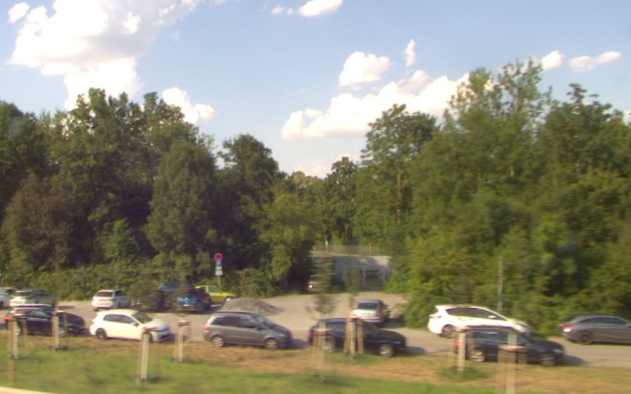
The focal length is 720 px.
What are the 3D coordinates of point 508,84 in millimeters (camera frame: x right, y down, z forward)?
(14354, -8223, 59510)

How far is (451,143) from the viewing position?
5064 centimetres

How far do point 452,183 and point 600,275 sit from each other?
40.8ft

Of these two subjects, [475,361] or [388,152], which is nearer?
[475,361]

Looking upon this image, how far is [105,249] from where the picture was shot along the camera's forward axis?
60027mm

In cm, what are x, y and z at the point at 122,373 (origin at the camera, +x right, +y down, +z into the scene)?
(-662, 588, 2371)

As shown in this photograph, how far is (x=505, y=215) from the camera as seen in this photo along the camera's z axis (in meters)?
45.1

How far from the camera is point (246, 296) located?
2324 inches

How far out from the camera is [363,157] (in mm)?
67916

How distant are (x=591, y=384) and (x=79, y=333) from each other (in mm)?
24528

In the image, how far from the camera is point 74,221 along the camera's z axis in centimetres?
5977

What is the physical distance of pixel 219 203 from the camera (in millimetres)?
62357

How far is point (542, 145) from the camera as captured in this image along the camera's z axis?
53626mm

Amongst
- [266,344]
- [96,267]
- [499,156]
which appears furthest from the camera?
[96,267]

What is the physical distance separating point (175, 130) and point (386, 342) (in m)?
40.9

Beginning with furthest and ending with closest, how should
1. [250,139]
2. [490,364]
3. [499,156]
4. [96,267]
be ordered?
[250,139], [96,267], [499,156], [490,364]

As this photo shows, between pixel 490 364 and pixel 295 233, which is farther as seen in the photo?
pixel 295 233

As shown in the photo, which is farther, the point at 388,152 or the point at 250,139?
the point at 250,139

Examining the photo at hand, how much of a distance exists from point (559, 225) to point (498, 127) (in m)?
12.8

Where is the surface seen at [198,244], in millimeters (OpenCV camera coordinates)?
(-10030, 3872, 60152)

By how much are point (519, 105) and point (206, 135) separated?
1280 inches

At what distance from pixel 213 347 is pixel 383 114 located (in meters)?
35.0

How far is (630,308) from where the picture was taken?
41.6m
